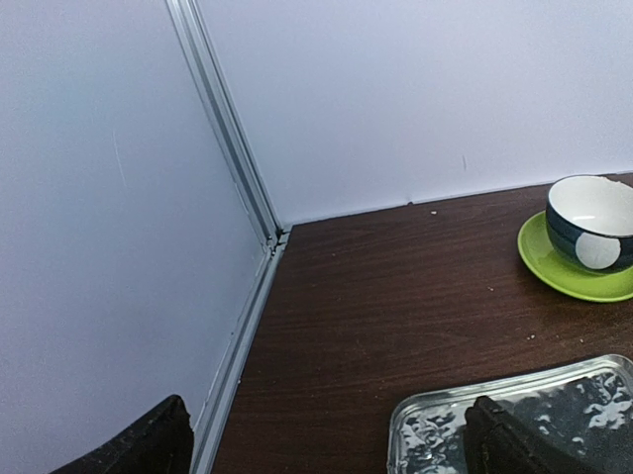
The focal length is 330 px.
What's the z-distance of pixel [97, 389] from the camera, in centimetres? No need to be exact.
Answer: Around 18cm.
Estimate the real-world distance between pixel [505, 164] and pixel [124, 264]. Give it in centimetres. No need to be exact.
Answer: Around 49cm.
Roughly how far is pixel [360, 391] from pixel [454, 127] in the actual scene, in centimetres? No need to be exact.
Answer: Around 36cm.
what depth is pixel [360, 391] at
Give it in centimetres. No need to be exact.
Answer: Around 24cm.
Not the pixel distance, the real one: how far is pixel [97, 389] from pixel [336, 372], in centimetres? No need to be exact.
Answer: Around 19cm.
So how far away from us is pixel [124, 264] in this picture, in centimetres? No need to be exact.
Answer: Around 24cm.
